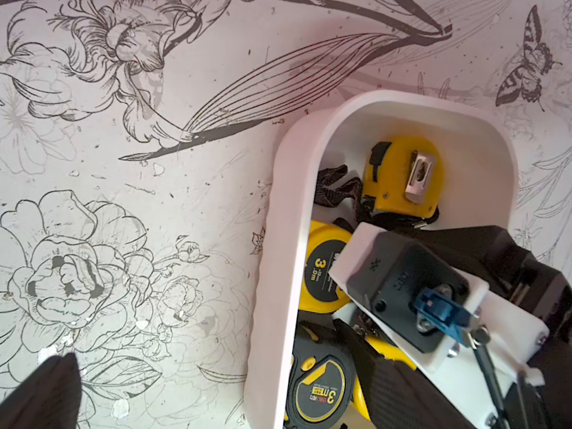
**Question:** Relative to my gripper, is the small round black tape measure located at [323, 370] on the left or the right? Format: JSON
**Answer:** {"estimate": "right"}

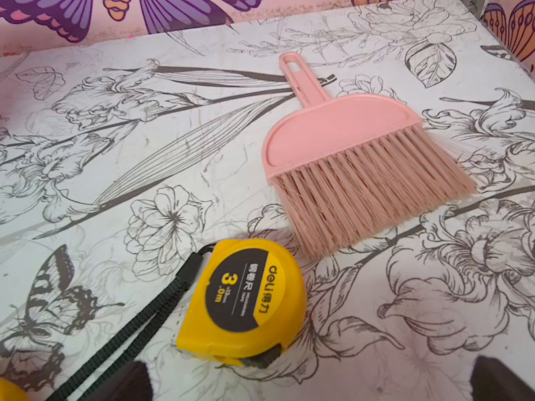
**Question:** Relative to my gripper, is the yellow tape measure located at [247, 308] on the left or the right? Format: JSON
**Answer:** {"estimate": "left"}

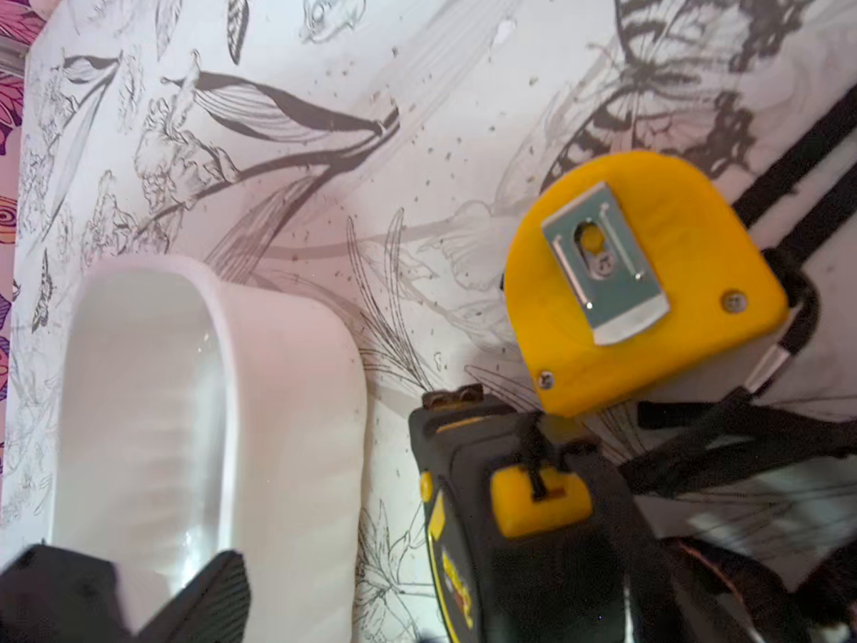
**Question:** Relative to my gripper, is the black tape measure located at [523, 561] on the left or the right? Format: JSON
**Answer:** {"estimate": "right"}

